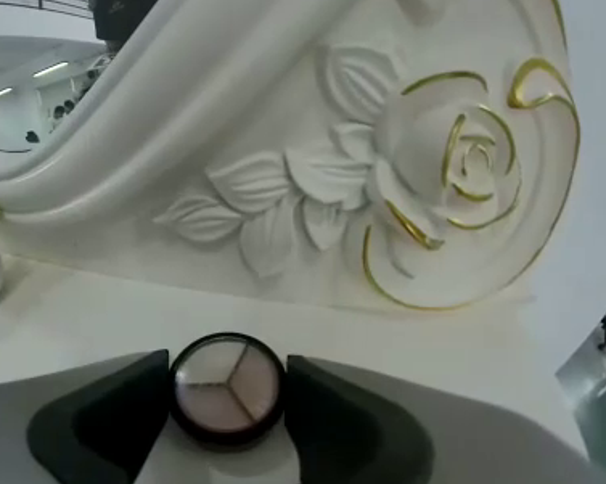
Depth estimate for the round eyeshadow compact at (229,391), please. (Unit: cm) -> approx. 8.0 cm
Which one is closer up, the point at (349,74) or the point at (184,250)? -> the point at (349,74)
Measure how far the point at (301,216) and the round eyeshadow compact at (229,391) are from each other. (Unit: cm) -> approx. 8.1 cm
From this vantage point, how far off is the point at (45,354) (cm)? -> approx. 8.1 cm
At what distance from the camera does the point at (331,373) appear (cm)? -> approx. 7.4 cm
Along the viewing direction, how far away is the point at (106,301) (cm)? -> approx. 12.4 cm
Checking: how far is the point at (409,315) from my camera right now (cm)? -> approx. 15.5 cm
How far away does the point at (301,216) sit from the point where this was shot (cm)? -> approx. 11.5 cm
